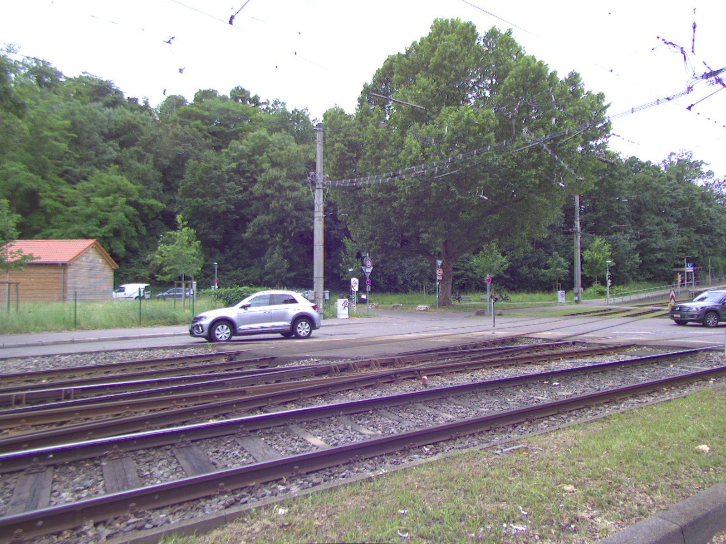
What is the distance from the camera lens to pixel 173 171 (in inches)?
2265

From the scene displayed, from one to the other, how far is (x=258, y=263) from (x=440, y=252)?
84.1ft

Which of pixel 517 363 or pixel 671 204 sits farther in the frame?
pixel 671 204

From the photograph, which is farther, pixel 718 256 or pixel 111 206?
pixel 718 256

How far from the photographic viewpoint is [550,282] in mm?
62224

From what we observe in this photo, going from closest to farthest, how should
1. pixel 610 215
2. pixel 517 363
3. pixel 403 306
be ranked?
1. pixel 517 363
2. pixel 403 306
3. pixel 610 215

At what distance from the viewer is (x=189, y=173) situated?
5085cm

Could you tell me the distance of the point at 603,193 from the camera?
202 ft

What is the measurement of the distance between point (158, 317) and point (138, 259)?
34.7m

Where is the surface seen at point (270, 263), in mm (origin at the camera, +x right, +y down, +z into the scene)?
(-10174, -929, 48913)

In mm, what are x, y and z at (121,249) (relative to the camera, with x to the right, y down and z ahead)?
(-27294, -2448, 49872)

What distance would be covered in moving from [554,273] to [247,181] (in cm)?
3885

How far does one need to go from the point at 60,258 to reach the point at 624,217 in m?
66.7

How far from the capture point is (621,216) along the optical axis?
63392mm

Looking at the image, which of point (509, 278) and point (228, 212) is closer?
point (228, 212)

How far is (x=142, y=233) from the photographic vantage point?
52835 mm

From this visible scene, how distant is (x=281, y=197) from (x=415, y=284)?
2147 centimetres

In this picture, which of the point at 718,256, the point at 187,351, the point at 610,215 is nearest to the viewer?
the point at 187,351

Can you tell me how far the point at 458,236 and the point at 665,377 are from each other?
29173mm

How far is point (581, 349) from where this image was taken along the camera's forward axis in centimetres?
1216

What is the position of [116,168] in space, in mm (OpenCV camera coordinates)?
(-29560, -11897, 52873)

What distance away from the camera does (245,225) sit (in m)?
55.2

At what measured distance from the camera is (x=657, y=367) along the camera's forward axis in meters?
9.29
